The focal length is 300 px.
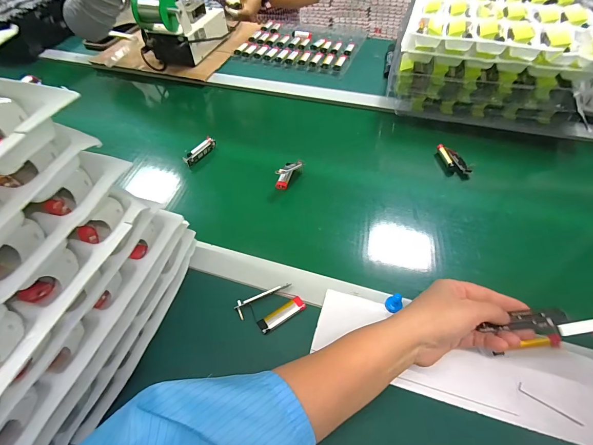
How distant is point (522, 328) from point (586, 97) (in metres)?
0.540

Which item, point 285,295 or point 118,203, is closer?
point 118,203

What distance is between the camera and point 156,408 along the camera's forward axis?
0.208 m

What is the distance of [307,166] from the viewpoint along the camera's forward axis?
4.650ft

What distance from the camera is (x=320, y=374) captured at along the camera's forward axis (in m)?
0.246

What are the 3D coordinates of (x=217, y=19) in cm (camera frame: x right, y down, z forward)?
(-20.4, -52.7, 78.2)

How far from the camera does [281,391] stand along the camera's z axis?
23.4cm

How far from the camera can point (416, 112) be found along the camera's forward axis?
0.601m

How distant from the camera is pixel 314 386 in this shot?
24.4 centimetres

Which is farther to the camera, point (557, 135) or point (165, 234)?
point (557, 135)

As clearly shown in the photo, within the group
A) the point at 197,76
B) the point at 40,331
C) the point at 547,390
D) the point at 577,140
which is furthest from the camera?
the point at 197,76

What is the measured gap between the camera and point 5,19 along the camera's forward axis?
768 millimetres

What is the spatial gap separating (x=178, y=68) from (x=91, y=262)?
0.665m

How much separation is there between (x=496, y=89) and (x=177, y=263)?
586 mm

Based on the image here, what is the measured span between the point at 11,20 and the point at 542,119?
1.241m

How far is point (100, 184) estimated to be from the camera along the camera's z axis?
0.213 metres

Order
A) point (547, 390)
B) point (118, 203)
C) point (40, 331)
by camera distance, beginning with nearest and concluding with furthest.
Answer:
point (40, 331) < point (118, 203) < point (547, 390)

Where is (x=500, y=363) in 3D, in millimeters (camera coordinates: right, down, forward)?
(204, 141, 301)

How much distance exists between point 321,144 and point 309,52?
668 mm

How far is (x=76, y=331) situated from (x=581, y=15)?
88.1cm

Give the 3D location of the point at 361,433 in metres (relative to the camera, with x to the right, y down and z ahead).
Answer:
(0.058, 0.187, 0.268)

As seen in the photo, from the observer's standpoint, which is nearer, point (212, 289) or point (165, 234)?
point (165, 234)

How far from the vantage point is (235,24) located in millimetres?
887
